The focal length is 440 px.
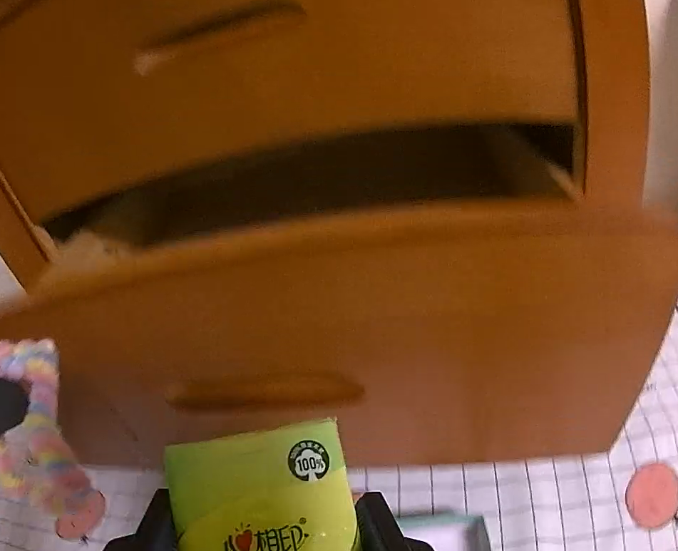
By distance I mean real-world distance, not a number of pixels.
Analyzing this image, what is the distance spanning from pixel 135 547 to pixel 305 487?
0.137 ft

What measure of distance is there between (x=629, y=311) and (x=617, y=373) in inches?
1.56

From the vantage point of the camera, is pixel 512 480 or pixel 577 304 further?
pixel 512 480

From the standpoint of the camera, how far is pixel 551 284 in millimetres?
156

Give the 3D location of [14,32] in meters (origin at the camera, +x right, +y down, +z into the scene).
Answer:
(-0.192, -0.176, 0.196)

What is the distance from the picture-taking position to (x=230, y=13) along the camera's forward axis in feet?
0.68

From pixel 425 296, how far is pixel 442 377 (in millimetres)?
46

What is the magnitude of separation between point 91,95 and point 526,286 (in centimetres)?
26.2

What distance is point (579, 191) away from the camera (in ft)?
0.81

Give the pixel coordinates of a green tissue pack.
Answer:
(269, 546)

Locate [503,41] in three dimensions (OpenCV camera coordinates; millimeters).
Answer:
(95, -132, 206)

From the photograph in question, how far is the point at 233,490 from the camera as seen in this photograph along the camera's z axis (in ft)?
0.30

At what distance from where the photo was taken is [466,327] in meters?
0.17

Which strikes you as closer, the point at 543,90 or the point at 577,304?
the point at 577,304

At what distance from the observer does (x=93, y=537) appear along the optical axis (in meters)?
0.35

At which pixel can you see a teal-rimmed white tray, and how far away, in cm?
[480, 542], 29.2 cm

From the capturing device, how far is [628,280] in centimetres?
15.1

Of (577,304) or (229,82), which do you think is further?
(229,82)

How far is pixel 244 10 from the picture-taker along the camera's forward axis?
8.09 inches

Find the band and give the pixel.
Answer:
(36, 445)
